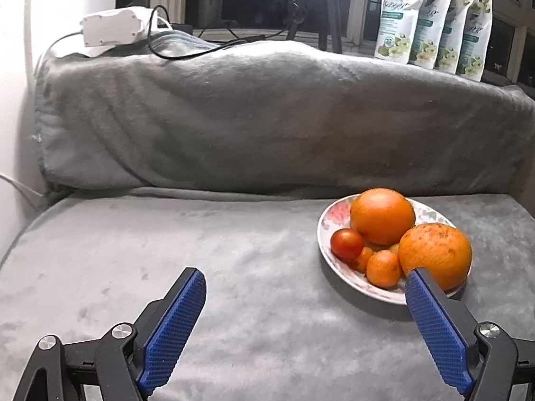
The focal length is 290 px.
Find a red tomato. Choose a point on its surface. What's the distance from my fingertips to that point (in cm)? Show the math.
Where the fingertips would meet: pixel (305, 267), depth ≈ 13.1 cm
Red tomato: pixel (347, 244), depth ≈ 28.2 cm
Ahead = object depth - fingertip depth = 28.2 - 13.1 = 15.1 cm
Right of the fingertips ≈ 4.1 cm
Down from the fingertips ≈ 1.7 cm
Straight-line distance = √(ahead² + right² + down²) = √(15.1² + 4.1² + 1.7²) = 15.7 cm
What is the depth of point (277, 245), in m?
0.326
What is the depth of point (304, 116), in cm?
34.8
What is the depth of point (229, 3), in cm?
92.8
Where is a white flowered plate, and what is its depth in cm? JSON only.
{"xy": [336, 218], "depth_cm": 34.2}
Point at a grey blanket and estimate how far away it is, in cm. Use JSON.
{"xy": [262, 117], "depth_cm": 34.2}
